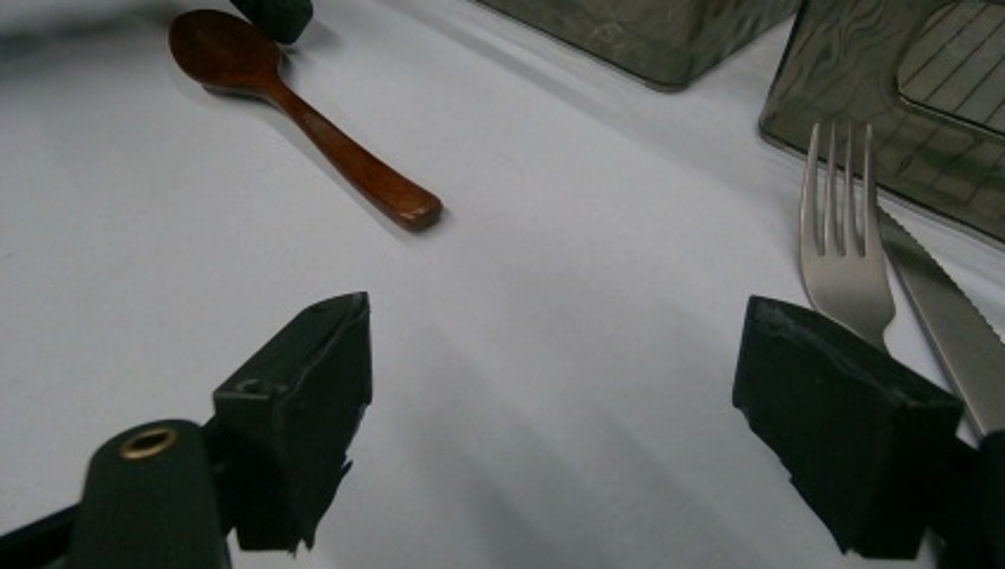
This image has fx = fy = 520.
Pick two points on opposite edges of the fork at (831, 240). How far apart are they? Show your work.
Real size ≈ 2.4 cm
Endpoints: (803, 244), (878, 234)
Size in pixels = sqrt((878 - 803)^2 + (244 - 234)^2) = 76 px
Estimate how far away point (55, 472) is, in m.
0.130
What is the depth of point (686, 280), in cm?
15.4
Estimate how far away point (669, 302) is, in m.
0.150
